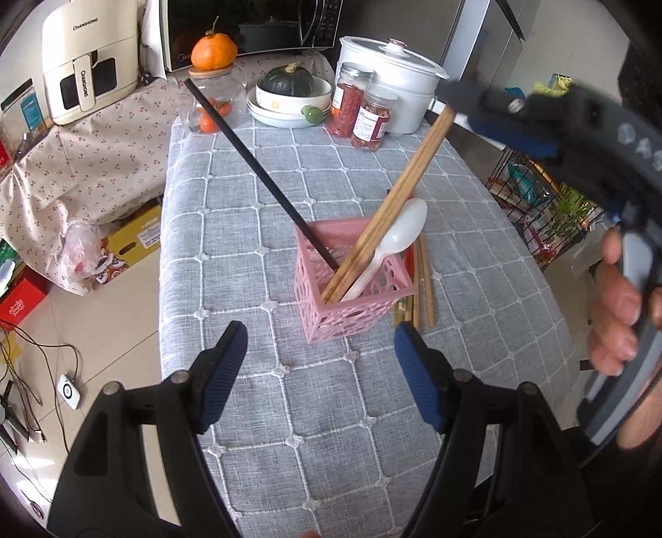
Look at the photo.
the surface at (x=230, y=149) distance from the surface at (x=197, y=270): 23.2 cm
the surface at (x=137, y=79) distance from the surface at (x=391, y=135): 58.8 cm
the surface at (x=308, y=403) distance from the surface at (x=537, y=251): 63.0 cm
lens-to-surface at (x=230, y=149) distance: 38.4 cm
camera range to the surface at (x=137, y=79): 33.8 cm
